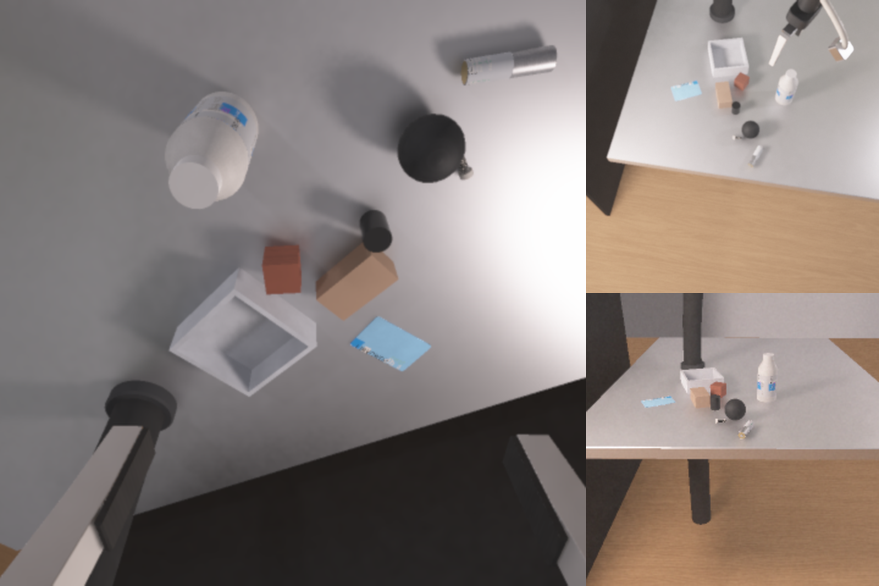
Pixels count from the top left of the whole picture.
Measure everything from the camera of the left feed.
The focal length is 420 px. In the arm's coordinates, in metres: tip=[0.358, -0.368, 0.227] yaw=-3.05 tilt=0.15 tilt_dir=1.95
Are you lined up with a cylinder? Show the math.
Cylinder: pixel (375, 231)
Spot straight below the gripper: (314, 134)
Gap right in the image ≈ 0.054 m
Gap up in the image ≈ -0.075 m
Image right, in the arm's axes = (cos(yaw), sin(yaw)) = (cos(-3.05), sin(-3.05)) = (-0.996, -0.091)
Image up, in the arm's axes = (-sin(yaw), cos(yaw)) = (0.091, -0.996)
Move = gap right * image right + gap up * image up = 0.054 * (-0.996, -0.091) + (-0.075) * (0.091, -0.996) = (-0.061, 0.070) m
Goal = tip + move = (0.358, -0.368) + (-0.061, 0.070) = (0.297, -0.298) m
Length of the move = sqrt((-0.061)^2 + 0.070^2) = 0.093 m
Lined up (within 0.02 m)? 0.093 >= 0.02, so no
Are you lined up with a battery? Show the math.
Battery: pixel (508, 65)
Spot straight below the gripper: (314, 134)
Gap right in the image ≈ 0.147 m
Gap up in the image ≈ 0.054 m
Image right, in the arm's axes = (cos(yaw), sin(yaw)) = (cos(-3.05), sin(-3.05)) = (-0.996, -0.091)
Image up, in the arm's axes = (-sin(yaw), cos(yaw)) = (0.091, -0.996)
Move = gap right * image right + gap up * image up = 0.147 * (-0.996, -0.091) + 0.054 * (0.091, -0.996) = (-0.141, -0.067) m
Goal = tip + move = (0.358, -0.368) + (-0.141, -0.067) = (0.217, -0.435) m
Length of the move = sqrt((-0.141)^2 + (-0.067)^2) = 0.156 m
Lined up (within 0.02 m)? 0.156 >= 0.02, so no
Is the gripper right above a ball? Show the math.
Ball: pixel (431, 148)
Spot straight below the gripper: (314, 134)
Gap right in the image ≈ 0.089 m
Gap up in the image ≈ 0.004 m
Image right, in the arm's axes = (cos(yaw), sin(yaw)) = (cos(-3.05), sin(-3.05)) = (-0.996, -0.091)
Image up, in the arm's axes = (-sin(yaw), cos(yaw)) = (0.091, -0.996)
Move = gap right * image right + gap up * image up = 0.089 * (-0.996, -0.091) + 0.004 * (0.091, -0.996) = (-0.088, -0.012) m
Goal = tip + move = (0.358, -0.368) + (-0.088, -0.012) = (0.270, -0.380) m
Length of the move = sqrt((-0.088)^2 + (-0.012)^2) = 0.089 m
Lined up (within 0.02 m)? 0.089 >= 0.02, so no
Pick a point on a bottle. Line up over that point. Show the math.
Bottle: pixel (211, 150)
Spot straight below the gripper: (314, 134)
Gap right in the image ≈ -0.065 m
Gap up in the image ≈ 0.023 m, after correcting for the viewing angle (in raw pixels, the point is below the landing spot)
Image right, in the arm's axes = (cos(yaw), sin(yaw)) = (cos(-3.05), sin(-3.05)) = (-0.996, -0.091)
Image up, in the arm's axes = (-sin(yaw), cos(yaw)) = (0.091, -0.996)
Move = gap right * image right + gap up * image up = -0.065 * (-0.996, -0.091) + 0.023 * (0.091, -0.996) = (0.067, -0.017) m
Goal = tip + move = (0.358, -0.368) + (0.067, -0.017) = (0.425, -0.385) m
Length of the move = sqrt(0.067^2 + (-0.017)^2) = 0.069 m
Lined up before the move (within 0.02 m)? 0.069 >= 0.02, so no
